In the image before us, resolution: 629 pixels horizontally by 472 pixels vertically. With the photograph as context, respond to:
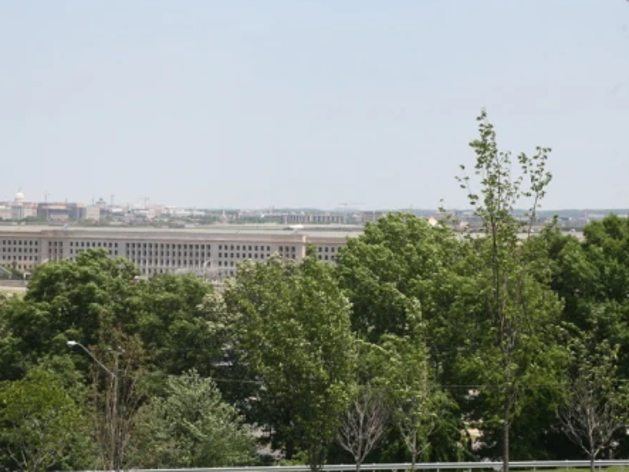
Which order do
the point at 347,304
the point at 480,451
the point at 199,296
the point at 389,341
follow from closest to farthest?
the point at 347,304, the point at 389,341, the point at 480,451, the point at 199,296

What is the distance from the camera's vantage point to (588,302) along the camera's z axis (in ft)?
125

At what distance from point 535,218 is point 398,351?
8843 millimetres

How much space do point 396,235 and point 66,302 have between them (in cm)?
1516

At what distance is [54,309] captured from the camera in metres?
48.0

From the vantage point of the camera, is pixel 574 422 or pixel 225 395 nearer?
pixel 574 422

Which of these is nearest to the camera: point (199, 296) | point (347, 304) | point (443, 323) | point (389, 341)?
point (347, 304)

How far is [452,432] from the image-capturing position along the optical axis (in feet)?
125

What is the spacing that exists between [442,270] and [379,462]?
7628mm

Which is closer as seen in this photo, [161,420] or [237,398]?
[161,420]

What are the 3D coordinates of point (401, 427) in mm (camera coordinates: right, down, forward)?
(2478, 5467, 31011)

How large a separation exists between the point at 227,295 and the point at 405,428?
16781 millimetres

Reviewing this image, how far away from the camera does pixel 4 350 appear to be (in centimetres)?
4725

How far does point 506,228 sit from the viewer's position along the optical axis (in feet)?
64.1

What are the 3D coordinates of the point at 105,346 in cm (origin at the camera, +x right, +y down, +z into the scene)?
(-764, 402, 3935)

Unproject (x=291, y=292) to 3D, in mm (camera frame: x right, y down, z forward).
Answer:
(-463, 1139, 21893)

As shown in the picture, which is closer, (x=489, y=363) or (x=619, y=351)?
(x=489, y=363)

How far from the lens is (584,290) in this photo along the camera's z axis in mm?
38880

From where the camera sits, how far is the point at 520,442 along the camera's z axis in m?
38.9

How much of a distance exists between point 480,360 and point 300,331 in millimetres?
6320

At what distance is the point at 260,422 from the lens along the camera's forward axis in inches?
1793

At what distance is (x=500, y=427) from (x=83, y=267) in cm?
2098

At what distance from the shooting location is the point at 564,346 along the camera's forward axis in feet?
119
